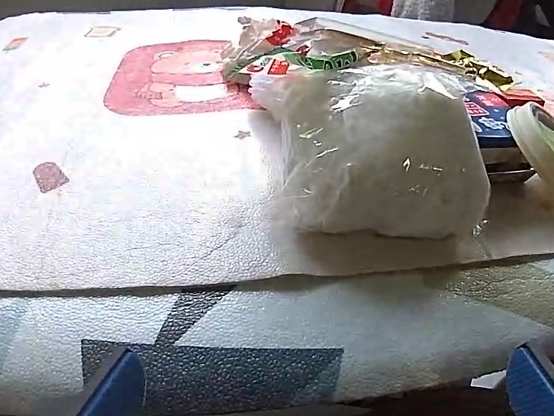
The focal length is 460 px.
Determine whether the white plastic bag at pixel (382, 150) is wider than 0.2 meters.
1: No
2: Yes
=> 1
Which of the white fleece cover at pixel (69, 150) and the white plastic bag at pixel (382, 150) is at the front, depth-wise?
1: the white plastic bag
2: the white fleece cover
=> 1
